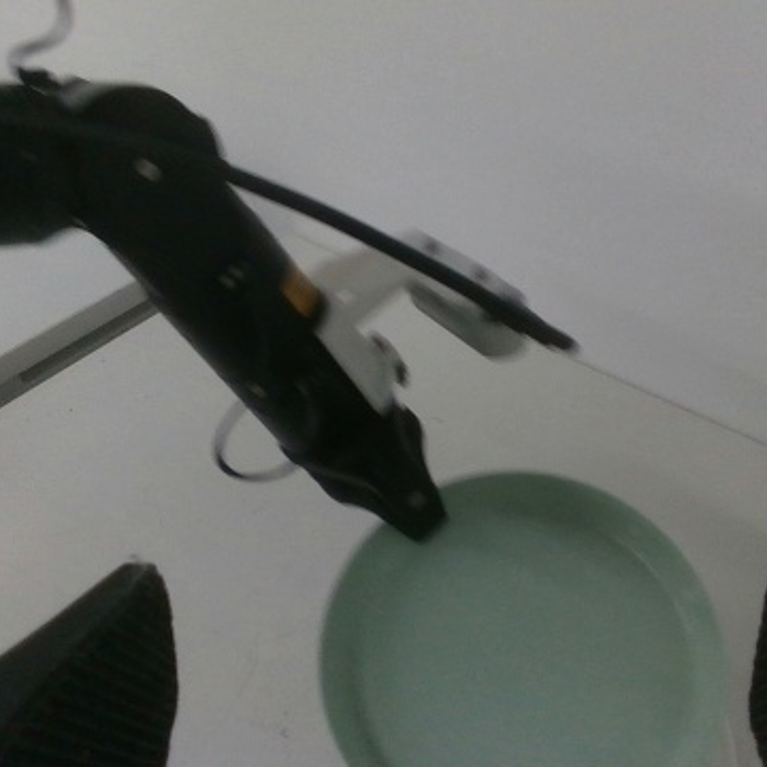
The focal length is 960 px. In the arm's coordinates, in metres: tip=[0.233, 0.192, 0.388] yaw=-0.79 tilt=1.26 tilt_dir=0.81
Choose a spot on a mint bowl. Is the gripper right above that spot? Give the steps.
Mint bowl: pixel (531, 627)
Where the gripper would land: below the image
Gap right in the image ~ 0.031 m
Gap up in the image ~ 0.226 m
Image right, in the arm's axes = (cos(yaw), sin(yaw)) = (cos(-0.79), sin(-0.79)) = (0.704, -0.710)
Image up, in the arm's axes = (-sin(yaw), cos(yaw)) = (0.710, 0.704)
Move = gap right * image right + gap up * image up = 0.031 * (0.704, -0.710) + 0.226 * (0.710, 0.704) = (0.182, 0.137) m
New position = tip + move = (0.233, 0.192) + (0.182, 0.137) = (0.415, 0.329) m
Distance to move = sqrt(0.182**2 + 0.137**2) = 0.228 m
Lined up (within 0.02 m)? 0.228 >= 0.02, so no
